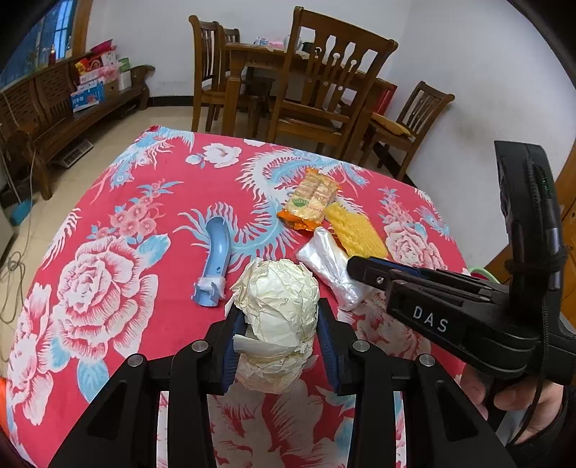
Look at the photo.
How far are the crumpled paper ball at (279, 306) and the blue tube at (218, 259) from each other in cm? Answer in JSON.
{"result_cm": 9.7}
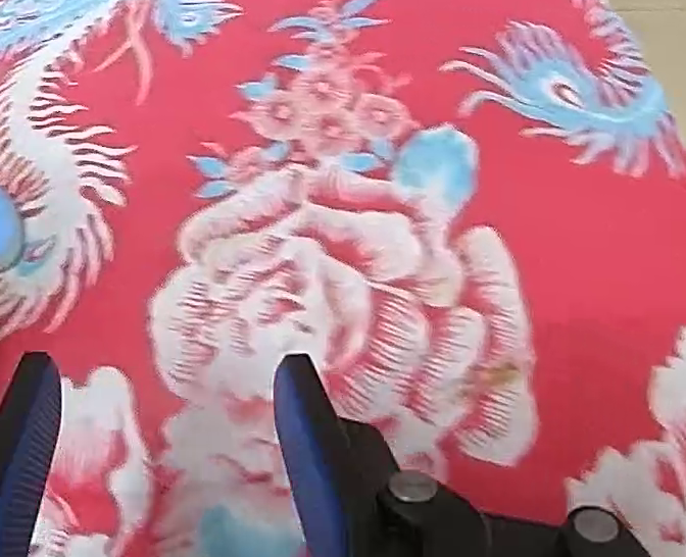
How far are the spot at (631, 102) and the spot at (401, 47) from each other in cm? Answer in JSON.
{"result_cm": 9.7}
